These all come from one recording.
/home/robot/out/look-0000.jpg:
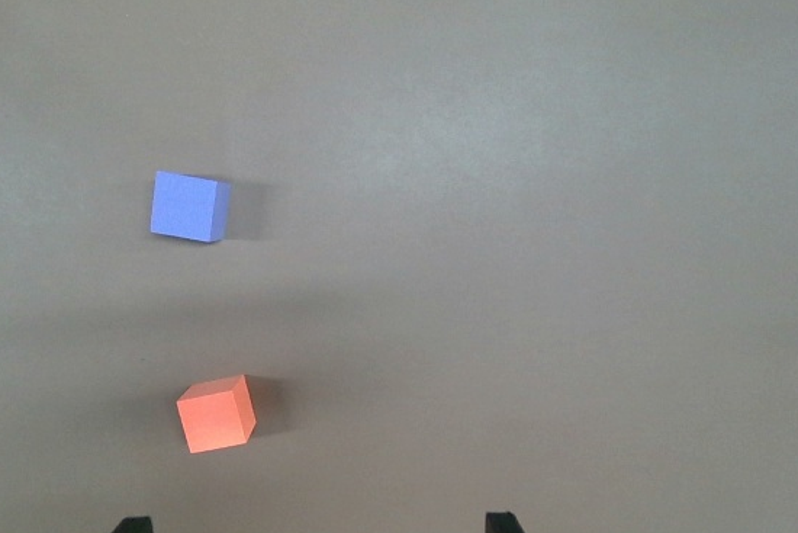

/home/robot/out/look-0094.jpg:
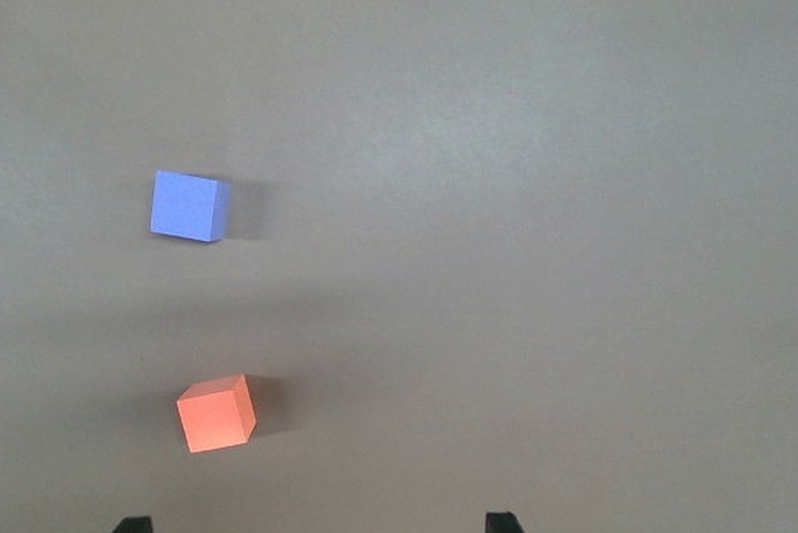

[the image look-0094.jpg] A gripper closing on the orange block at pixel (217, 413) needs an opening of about 79mm.
